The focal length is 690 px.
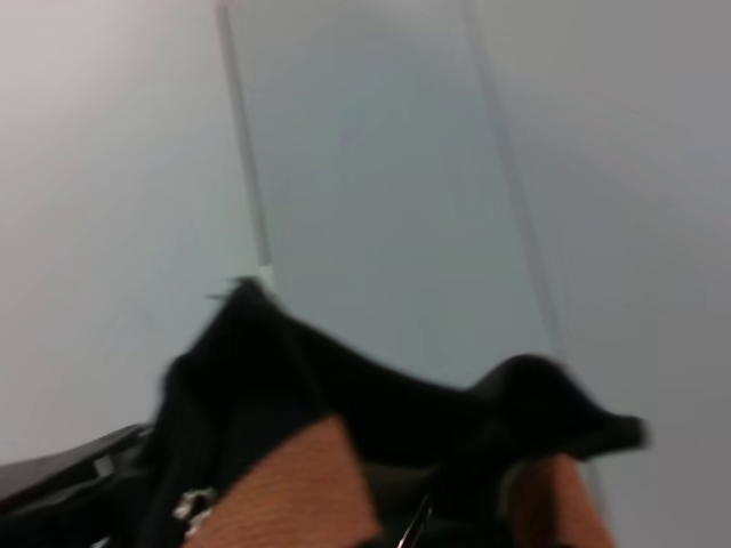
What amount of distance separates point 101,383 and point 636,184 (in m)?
0.58

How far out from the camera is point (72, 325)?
75.6 cm

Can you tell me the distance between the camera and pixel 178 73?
0.94m

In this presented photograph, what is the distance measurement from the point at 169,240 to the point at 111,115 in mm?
169

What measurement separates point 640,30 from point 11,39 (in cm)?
68.6

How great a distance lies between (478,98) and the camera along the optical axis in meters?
0.69

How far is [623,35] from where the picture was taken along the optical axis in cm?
57.3

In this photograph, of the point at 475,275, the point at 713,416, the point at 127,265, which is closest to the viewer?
the point at 713,416

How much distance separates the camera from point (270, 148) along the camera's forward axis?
3.127 ft

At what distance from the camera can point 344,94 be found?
0.84 meters

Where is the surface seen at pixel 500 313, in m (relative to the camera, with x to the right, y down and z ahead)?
(0.122, 0.036, 0.658)

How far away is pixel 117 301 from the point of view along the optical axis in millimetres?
795

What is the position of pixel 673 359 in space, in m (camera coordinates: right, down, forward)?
(0.231, 0.064, 0.537)

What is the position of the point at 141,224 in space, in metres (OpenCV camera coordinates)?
(-0.280, -0.062, 0.840)

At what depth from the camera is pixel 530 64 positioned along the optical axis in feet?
2.10

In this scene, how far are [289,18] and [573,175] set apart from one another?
1.622ft

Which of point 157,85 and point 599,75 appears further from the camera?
point 157,85

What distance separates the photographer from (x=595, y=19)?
1.940ft

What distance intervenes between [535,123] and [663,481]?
1.057 ft

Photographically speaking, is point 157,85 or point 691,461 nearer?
point 691,461

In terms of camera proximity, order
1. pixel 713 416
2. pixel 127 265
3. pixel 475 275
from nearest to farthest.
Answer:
pixel 713 416 < pixel 475 275 < pixel 127 265

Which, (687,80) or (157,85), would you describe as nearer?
(687,80)

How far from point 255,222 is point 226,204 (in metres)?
0.04
